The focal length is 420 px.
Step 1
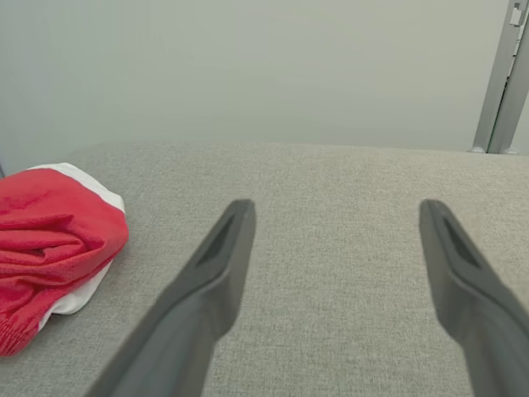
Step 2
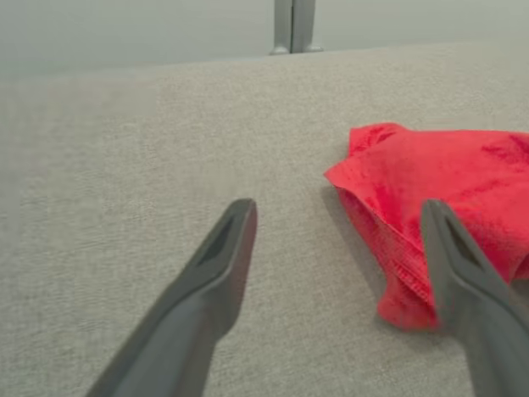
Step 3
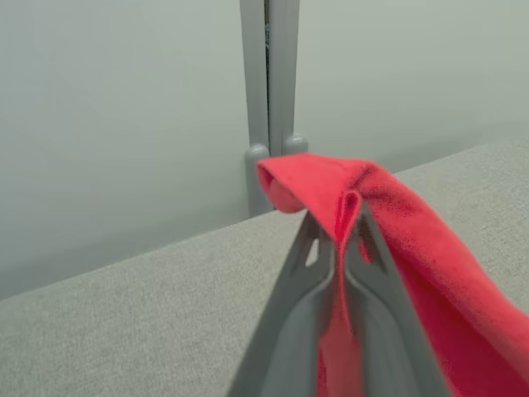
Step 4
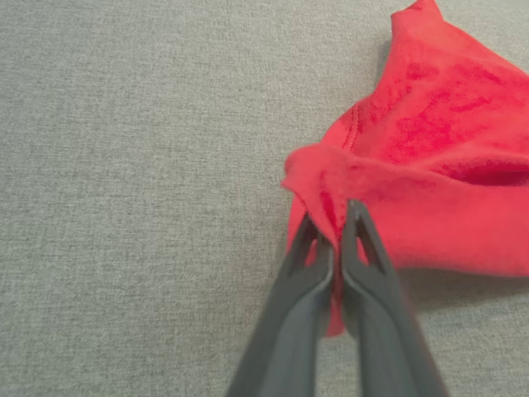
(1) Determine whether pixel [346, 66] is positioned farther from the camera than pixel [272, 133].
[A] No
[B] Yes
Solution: B
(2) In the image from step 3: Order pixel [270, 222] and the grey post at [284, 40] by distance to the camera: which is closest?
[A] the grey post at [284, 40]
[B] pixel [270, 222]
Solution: B
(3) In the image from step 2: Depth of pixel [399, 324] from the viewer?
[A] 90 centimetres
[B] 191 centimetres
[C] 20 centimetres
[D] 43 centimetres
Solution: C
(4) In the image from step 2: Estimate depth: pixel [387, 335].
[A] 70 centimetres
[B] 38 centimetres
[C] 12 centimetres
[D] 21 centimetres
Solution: D
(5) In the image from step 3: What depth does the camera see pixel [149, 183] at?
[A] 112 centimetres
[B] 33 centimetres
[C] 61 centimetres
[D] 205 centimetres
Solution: C
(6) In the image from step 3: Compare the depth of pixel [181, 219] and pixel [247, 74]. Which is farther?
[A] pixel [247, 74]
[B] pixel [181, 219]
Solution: B
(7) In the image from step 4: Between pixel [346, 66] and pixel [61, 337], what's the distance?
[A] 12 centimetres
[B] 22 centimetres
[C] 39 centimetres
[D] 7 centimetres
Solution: B
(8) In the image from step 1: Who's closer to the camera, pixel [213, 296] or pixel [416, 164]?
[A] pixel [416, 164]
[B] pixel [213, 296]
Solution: B
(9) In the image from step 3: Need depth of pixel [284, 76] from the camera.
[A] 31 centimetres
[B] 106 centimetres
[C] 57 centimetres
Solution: C
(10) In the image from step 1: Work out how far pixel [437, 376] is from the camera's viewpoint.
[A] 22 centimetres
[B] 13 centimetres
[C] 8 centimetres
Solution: A
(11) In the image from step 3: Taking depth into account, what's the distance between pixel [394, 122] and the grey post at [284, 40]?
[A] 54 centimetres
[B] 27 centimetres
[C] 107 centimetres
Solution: B
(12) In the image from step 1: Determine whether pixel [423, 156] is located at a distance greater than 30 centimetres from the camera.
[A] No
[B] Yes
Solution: B
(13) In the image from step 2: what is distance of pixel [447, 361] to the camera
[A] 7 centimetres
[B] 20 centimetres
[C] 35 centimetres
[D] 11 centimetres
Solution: B
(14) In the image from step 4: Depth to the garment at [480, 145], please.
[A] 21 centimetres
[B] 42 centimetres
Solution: A
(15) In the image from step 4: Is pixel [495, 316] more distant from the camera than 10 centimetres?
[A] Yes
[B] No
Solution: A
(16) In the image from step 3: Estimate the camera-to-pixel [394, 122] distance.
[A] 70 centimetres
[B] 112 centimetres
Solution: A
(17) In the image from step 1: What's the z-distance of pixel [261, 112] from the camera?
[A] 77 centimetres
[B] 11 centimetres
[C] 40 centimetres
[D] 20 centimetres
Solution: A
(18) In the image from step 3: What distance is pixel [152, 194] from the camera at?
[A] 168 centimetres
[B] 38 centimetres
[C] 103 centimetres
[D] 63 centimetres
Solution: D
